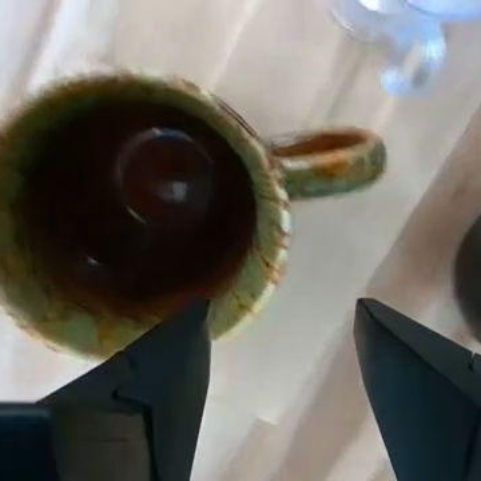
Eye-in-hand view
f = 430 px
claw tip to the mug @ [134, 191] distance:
165 mm
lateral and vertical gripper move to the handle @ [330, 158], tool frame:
Right: 18 mm, up: 31 mm
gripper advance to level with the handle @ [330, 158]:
59 mm
